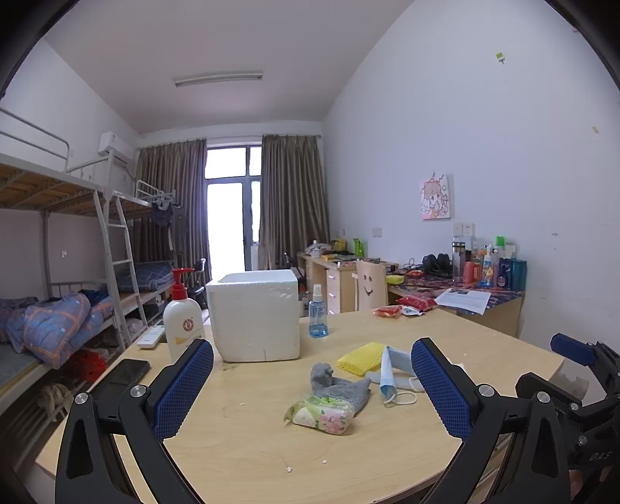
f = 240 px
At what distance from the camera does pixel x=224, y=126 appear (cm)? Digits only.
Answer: 333.3
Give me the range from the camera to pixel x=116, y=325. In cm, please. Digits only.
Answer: 141.7
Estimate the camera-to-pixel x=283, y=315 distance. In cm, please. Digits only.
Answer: 43.0
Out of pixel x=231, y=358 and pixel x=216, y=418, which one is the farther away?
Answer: pixel x=231, y=358
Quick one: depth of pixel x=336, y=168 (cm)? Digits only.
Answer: 325.7
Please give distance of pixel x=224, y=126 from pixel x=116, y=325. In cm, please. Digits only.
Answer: 347.1
